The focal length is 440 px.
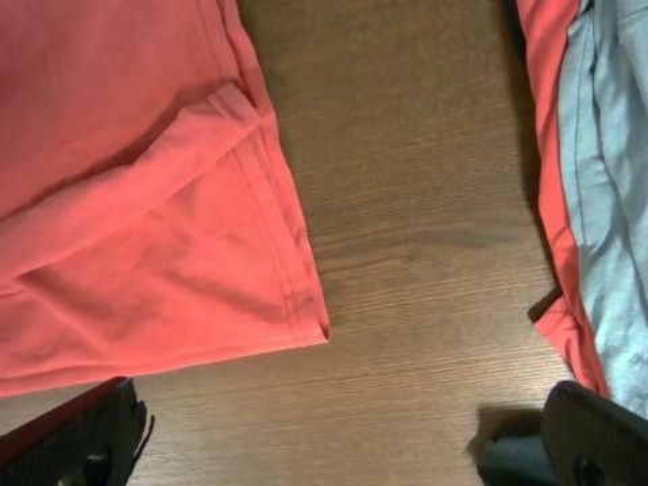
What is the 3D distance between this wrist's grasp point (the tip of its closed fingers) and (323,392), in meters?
0.218

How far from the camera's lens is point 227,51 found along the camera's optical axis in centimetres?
27.8

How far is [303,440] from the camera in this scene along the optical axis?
0.310 m

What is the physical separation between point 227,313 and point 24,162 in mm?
187

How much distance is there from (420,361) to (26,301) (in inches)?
11.28

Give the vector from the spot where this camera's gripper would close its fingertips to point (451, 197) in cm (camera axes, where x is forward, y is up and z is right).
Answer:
(17.4, 6.3, 7.6)

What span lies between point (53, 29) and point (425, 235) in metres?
0.289

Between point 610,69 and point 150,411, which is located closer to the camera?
point 610,69

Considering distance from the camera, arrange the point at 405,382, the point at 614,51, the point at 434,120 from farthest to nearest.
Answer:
the point at 405,382, the point at 434,120, the point at 614,51

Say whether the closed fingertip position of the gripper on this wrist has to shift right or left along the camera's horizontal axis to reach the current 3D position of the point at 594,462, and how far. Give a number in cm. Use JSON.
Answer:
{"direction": "right", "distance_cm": 4.5}

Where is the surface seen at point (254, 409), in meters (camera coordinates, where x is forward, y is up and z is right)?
(0.314, -0.119, -0.049)

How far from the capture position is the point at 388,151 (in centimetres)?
27.3

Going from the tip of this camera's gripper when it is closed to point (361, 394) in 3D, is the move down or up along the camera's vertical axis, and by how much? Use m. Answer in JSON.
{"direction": "down", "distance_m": 0.069}

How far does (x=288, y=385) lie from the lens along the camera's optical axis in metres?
0.306

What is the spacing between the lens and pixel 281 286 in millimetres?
287

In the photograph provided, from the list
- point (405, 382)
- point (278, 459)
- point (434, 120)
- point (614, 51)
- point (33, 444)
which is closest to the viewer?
point (33, 444)

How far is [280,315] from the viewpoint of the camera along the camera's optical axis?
28.5 centimetres

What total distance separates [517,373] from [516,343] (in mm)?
20

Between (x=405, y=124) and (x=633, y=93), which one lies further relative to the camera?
(x=405, y=124)

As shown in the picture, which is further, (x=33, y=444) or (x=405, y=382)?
(x=405, y=382)

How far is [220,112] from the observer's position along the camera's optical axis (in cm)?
26.7

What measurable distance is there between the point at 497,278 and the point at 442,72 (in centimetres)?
13.1

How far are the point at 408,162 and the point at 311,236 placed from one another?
0.078m

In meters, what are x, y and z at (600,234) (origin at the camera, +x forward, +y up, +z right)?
(0.232, 0.005, 0.151)

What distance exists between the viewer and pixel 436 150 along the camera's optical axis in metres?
0.267

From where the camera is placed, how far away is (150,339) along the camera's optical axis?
305 millimetres

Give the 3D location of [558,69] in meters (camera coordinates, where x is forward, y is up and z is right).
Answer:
(0.221, 0.090, 0.122)
